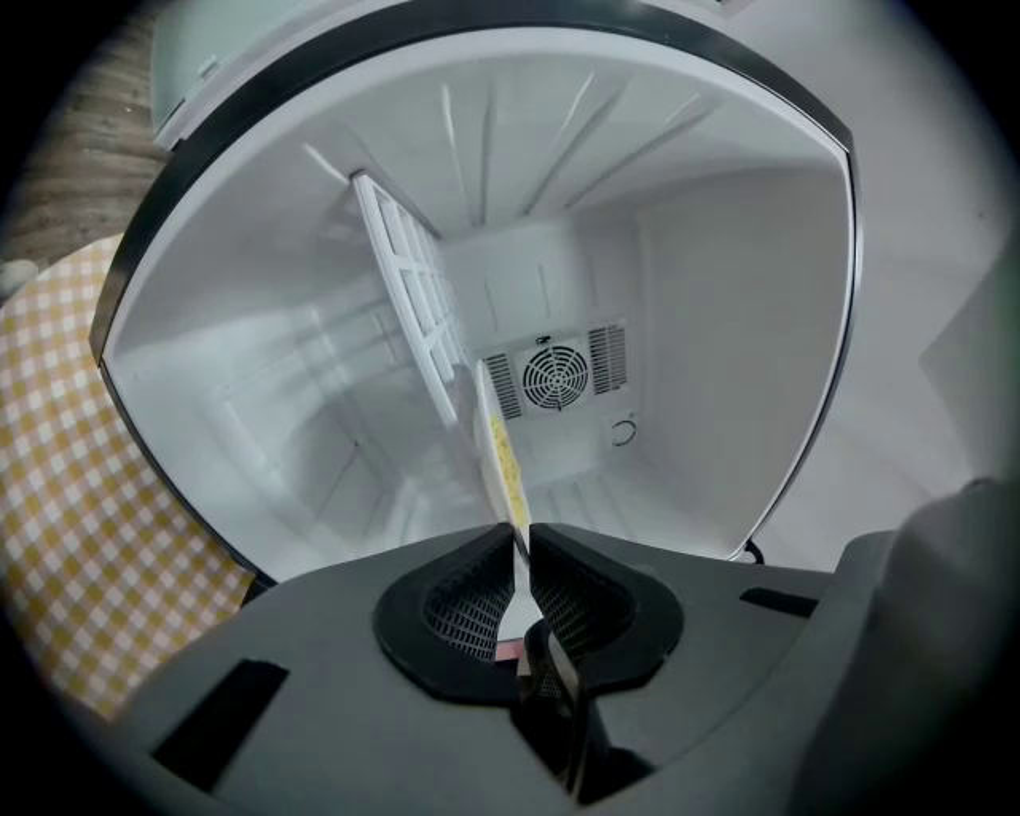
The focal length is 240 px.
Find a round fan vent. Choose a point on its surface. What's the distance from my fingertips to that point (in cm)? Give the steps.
Where the fingertips would meet: at (532, 518), depth ≈ 11.0 cm
Round fan vent: at (553, 378), depth ≈ 27.8 cm
Forward = object depth - fingertip depth = 27.8 - 11.0 = 16.8 cm
Right of the fingertips ≈ 3.6 cm
Down from the fingertips ≈ -8.7 cm
Distance = √(forward² + right² + down²) = √(16.8² + 3.6² + (-8.7)²) = 19.3 cm
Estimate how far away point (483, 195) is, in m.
0.111
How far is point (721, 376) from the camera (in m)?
0.182
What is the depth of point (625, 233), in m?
0.215
